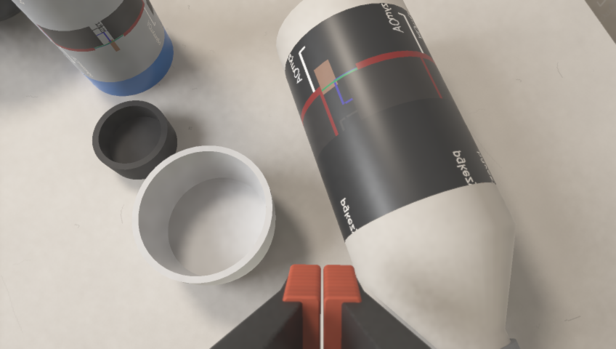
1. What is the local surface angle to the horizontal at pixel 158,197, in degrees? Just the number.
86
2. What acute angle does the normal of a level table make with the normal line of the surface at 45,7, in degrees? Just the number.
90
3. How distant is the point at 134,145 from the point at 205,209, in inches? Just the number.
2.1
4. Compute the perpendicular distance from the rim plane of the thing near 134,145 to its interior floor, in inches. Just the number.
0.5
